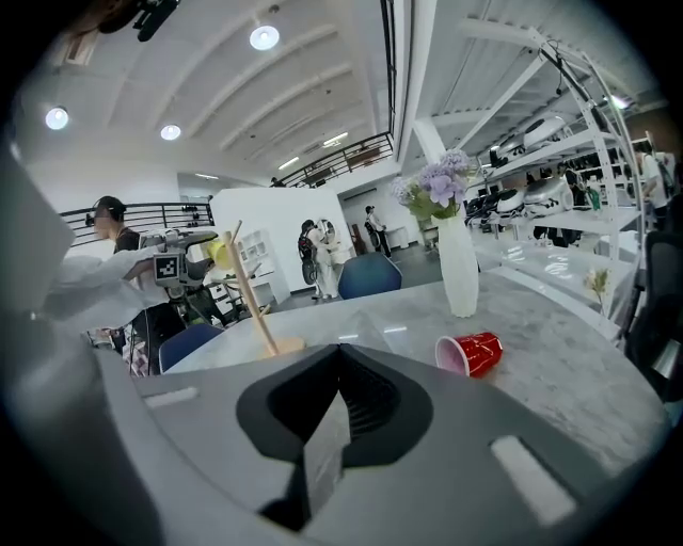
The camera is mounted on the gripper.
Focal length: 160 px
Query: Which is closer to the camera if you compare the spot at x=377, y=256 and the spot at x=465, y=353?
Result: The spot at x=465, y=353
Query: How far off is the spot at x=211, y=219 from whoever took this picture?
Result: Approximately 456 cm
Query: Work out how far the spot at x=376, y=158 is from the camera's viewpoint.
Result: Approximately 442 cm
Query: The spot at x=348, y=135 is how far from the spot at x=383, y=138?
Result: Approximately 266 cm
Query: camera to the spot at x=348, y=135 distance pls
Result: Approximately 616 cm
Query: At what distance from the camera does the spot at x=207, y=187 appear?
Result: Approximately 480 cm
